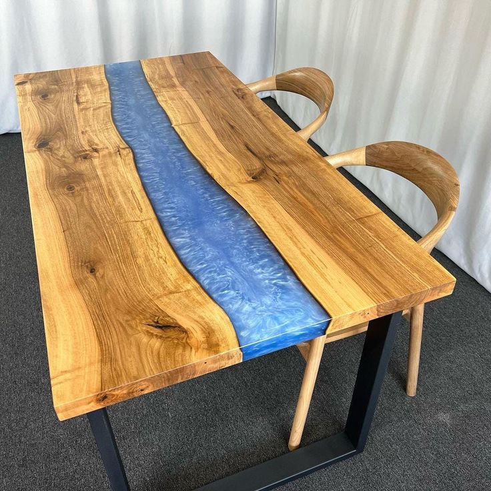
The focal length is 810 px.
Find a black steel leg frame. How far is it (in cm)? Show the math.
Position in the image: (303, 453)
Opposite edges: (113, 488), (377, 395)
Span in the image = √((377 - 113)² + (488 - 395)²) = 280 px
Actual span ≈ 66.5 cm
Distance = focal length · actual span / span in the image = 810 · 66.5 / 280 = 192.4 cm
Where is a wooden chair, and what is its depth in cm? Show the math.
Position in the image: (445, 208)
Opposite edges: (293, 448), (424, 149)
Span in the image = √((424 - 293)² + (448 - 149)²) = 326 px
Actual span ≈ 78.6 cm
Distance = focal length · actual span / span in the image = 810 · 78.6 / 326 = 195.3 cm
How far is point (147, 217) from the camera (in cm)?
171.4
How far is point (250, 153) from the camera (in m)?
1.943
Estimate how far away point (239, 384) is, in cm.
222.2
